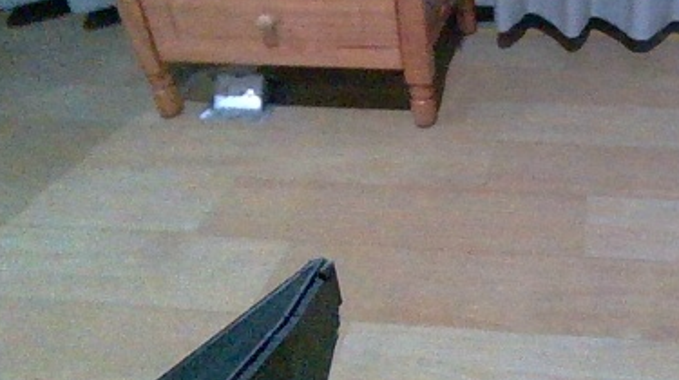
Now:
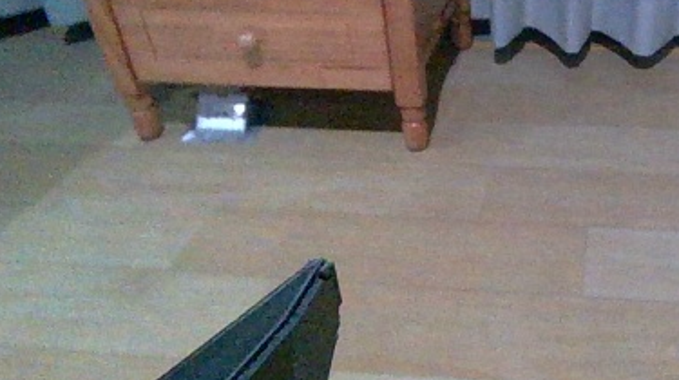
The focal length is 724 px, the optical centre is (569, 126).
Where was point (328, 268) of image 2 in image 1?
on the gripper
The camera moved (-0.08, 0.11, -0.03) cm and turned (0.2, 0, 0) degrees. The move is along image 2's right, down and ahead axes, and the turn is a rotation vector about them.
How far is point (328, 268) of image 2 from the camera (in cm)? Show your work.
In image 1: it moves with the camera, so can't triangulate
Depth by eye ≈ 9.8 cm
